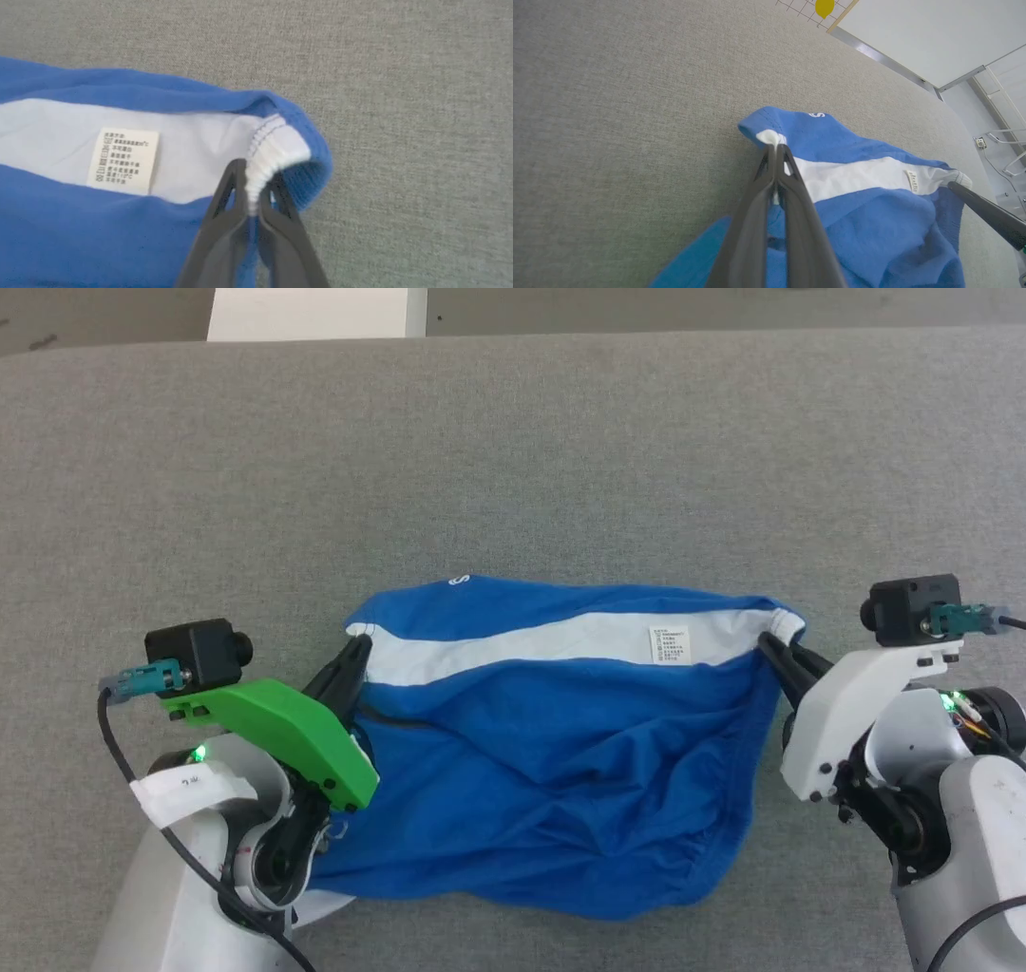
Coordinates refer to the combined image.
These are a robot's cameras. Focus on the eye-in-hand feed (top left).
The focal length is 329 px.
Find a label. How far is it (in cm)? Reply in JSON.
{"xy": [124, 161], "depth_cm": 13.7}
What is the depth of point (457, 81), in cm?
13.1
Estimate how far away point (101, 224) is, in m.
0.12
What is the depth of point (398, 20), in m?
0.15
